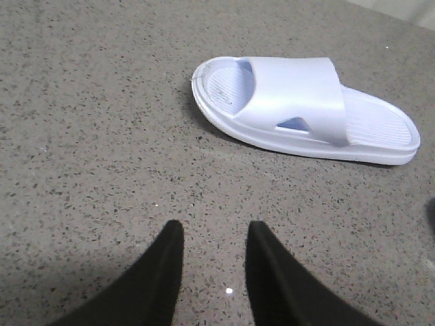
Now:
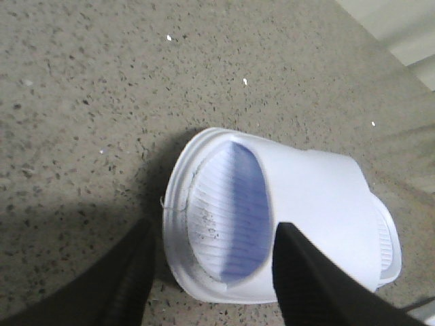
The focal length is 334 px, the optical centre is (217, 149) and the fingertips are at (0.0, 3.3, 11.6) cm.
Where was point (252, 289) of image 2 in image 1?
[250, 117]
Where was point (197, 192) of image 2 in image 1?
[213, 80]
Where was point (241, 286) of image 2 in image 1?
[241, 112]
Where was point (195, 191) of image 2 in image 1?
[211, 79]
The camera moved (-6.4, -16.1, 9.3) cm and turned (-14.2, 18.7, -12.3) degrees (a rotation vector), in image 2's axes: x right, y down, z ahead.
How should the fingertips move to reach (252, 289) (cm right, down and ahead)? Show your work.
Match in image 1: (250, 117)
Lens distortion: small
Without the rotation = (250, 117) rotated by (14.2, -18.7, 12.3) degrees = (155, 24)
Shift in y = 24 - 289 = -265 px
Pixels from centre = 24 - 149 = -125 px
Depth = (focal length · move down - pixels from centre · move ahead) / shift = (334 · (-16.1) - (-125) · 9.3) / (-265) = (-5377.4 - (-1162.5)) / (-265) = -4214.9 / (-265) = 15.9 cm
Right of the camera = (x - centre x) · depth / focal length = (252 - 217) · 15.9 / 334 = 1.7 cm
Down from the camera = (y - centre y) · depth / focal length = (289 - 149) · 15.9 / 334 = 6.7 cm
Offset = (right, down, depth) - fingertips = (1.7, 6.7, 15.9) - (0.0, 3.3, 11.6) = (1.7, 3.4, 4.3) cm
If I closed now, would that point be between the fingertips? no
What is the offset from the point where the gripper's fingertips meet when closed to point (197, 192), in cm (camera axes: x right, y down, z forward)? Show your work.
Match in image 1: (213, 80)
Lens distortion: small
Without the rotation = (213, 80) rotated by (14.2, -18.7, 12.3) degrees = (122, -32)
Shift in y = -32 - 192 = -224 px
Pixels from centre = -32 - 149 = -181 px
Depth = (focal length · move down - pixels from centre · move ahead) / shift = (334 · (-16.1) - (-181) · 9.3) / (-224) = (-5377.4 - (-1683.3)) / (-224) = -3694.1 / (-224) = 16.5 cm
Right of the camera = (x - centre x) · depth / focal length = (197 - 217) · 16.5 / 334 = -1.0 cm
Down from the camera = (y - centre y) · depth / focal length = (192 - 149) · 16.5 / 334 = 2.1 cm
Offset = (right, down, depth) - fingertips = (-1.0, 2.1, 16.5) - (0.0, 3.3, 11.6) = (-1.0, -1.2, 4.9) cm
If I closed now, would that point be between the fingertips? no
